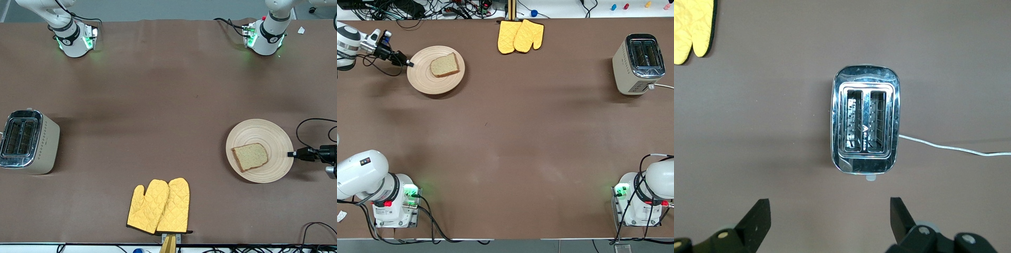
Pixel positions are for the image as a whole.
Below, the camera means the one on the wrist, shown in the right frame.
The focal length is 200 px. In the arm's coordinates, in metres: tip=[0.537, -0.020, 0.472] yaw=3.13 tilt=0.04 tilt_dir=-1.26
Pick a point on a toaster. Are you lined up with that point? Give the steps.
Toaster: at (865, 126)
Going straight down, the gripper lands at: (839, 142)
Error right in the picture ≈ 0.064 m
Error up in the picture ≈ 0.035 m
Picture right, in the arm's axes = (cos(yaw), sin(yaw)) = (cos(3.13), sin(3.13)) = (-1.000, 0.012)
Picture up, in the arm's axes = (-sin(yaw), cos(yaw)) = (-0.012, -1.000)
Move = error right × picture right + error up × picture up = 0.064 × (-1.000, 0.012) + 0.035 × (-0.012, -1.000) = (-0.064, -0.034) m
New position = tip + move = (0.537, -0.020) + (-0.064, -0.034) = (0.473, -0.054) m
Distance to move = √((-0.064)² + (-0.034)²) = 0.072 m
Lined up (within 0.02 m)? 0.072 ≥ 0.02, so no
